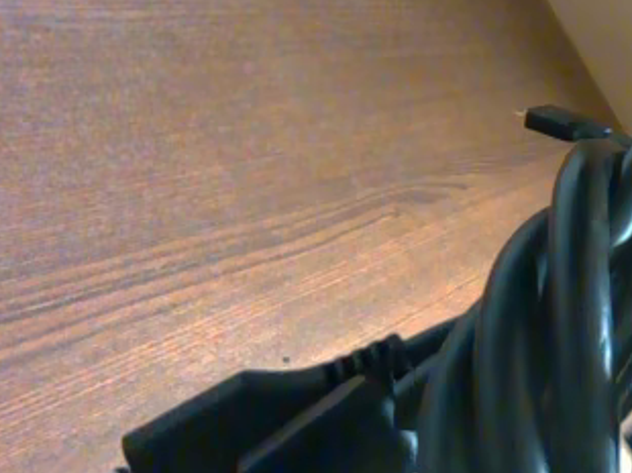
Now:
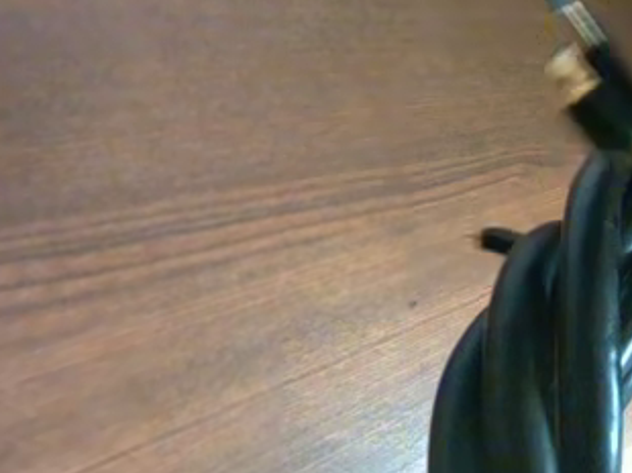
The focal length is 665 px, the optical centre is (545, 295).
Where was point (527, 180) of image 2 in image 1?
[400, 218]
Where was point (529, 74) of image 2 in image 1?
[392, 113]
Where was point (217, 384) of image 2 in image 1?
out of view
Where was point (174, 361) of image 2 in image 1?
[12, 460]
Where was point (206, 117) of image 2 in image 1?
[32, 194]
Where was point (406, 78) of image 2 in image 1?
[259, 130]
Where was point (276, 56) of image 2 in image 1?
[109, 121]
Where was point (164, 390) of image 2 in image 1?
out of view
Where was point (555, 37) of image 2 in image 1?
[418, 73]
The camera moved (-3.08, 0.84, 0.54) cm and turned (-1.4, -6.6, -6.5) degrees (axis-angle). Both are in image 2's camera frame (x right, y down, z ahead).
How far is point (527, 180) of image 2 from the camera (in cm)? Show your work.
Match in image 1: (400, 218)
Lens distortion: small
With the camera's turn undone = (400, 218) rotated by (1.4, 6.6, 6.5) degrees = (488, 192)
Shift in x = 488 - 527 = -39 px
Pixels from centre = 488 - 545 = -57 px
Depth = (focal length * move right - pixels from centre * move ahead) / shift = (665 * (-3.08) - (-57) * 0.54) / (-39) = (-2048.2 - (-30.78)) / (-39) = -2017.42 / (-39) = 51.7 cm
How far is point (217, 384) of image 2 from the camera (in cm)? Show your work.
Match in image 1: out of view, so can't triangulate
Depth by eye: about 31.7 cm
